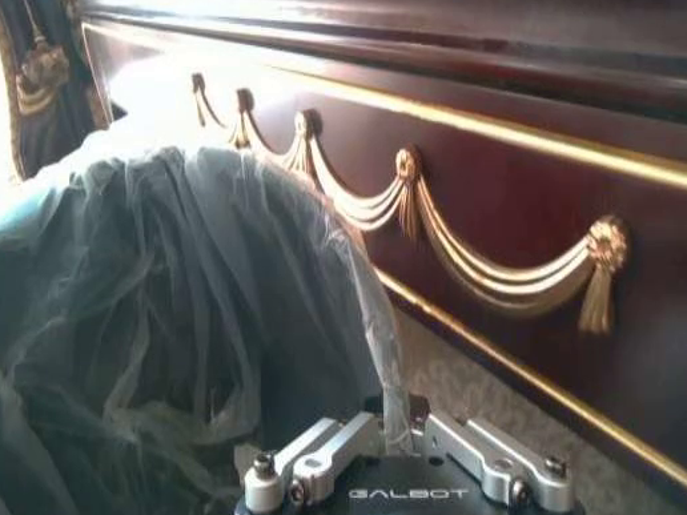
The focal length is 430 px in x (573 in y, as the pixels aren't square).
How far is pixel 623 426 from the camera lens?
0.188m

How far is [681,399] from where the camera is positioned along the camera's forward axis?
0.165m

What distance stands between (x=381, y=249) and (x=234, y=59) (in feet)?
0.695

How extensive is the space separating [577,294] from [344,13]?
179 mm

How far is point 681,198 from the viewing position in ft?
0.485

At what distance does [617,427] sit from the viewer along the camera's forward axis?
0.191 m

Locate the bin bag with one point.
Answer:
(143, 285)

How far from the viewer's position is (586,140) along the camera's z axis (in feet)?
0.558

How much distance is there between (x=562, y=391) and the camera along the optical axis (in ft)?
0.690

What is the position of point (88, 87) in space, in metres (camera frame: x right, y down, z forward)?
(-0.724, -0.364, 1.286)

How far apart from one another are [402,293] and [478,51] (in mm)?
135

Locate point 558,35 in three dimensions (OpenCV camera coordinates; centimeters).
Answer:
(8.5, -6.6, 16.7)

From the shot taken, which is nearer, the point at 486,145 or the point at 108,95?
the point at 486,145

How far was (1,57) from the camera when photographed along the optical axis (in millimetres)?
1179

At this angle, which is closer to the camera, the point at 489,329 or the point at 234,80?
the point at 489,329

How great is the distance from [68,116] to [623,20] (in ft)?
4.741

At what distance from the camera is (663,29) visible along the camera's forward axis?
13.8 centimetres

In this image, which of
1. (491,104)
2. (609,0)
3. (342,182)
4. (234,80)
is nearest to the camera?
(609,0)
